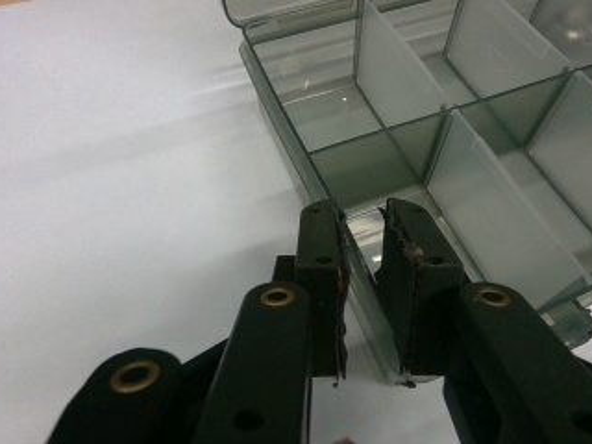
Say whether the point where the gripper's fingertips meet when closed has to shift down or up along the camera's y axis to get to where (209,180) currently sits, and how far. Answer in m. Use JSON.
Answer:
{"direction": "up", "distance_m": 0.024}

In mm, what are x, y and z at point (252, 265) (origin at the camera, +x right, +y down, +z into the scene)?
(-15, 15, 143)

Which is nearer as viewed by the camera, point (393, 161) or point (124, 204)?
point (393, 161)

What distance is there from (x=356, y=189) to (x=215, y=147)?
0.069 metres

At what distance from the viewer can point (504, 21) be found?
15.0 centimetres

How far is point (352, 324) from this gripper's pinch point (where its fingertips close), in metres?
0.030

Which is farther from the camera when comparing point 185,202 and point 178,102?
point 178,102

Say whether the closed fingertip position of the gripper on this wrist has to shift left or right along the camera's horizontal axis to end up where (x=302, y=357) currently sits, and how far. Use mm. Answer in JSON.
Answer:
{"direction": "left", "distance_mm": 17}

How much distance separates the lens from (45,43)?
213 millimetres

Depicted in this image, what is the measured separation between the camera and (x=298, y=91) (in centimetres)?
18.2

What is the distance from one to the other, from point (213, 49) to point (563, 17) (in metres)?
0.166

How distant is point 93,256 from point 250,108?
8.9 centimetres

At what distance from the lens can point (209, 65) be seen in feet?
0.651

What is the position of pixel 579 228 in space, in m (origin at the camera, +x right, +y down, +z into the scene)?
(0.106, 0.002, 0.142)

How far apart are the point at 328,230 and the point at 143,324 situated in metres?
0.082

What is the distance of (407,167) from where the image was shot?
140 millimetres

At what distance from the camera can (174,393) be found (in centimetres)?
5.8

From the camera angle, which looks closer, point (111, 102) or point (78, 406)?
point (78, 406)

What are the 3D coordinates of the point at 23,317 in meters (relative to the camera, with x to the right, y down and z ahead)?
(-0.090, 0.032, 0.139)

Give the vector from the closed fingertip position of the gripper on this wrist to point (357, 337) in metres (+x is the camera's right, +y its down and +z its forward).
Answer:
(0.002, 0.030, 0.015)

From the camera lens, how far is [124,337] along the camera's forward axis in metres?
0.133

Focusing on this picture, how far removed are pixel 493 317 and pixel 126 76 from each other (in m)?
0.195

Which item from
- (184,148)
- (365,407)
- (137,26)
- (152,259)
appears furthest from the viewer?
(137,26)

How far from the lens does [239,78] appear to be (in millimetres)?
193

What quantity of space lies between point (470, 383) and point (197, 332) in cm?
9.1

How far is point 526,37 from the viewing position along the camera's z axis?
0.143m

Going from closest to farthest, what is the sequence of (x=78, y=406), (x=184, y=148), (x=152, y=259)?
(x=78, y=406)
(x=152, y=259)
(x=184, y=148)
